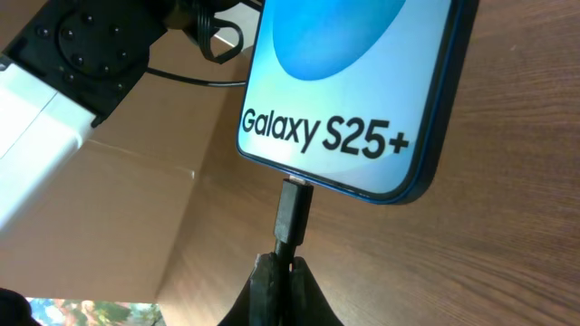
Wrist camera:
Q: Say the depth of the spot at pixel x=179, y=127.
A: It's roughly 0.836 meters from the lens.
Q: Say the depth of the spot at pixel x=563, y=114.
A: It's roughly 0.254 meters from the lens.
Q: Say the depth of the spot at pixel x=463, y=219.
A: It's roughly 0.288 meters from the lens.
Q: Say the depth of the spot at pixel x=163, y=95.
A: It's roughly 0.802 meters from the lens.
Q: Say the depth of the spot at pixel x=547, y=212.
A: It's roughly 0.241 meters from the lens.
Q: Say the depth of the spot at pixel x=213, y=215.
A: It's roughly 0.727 meters from the lens.
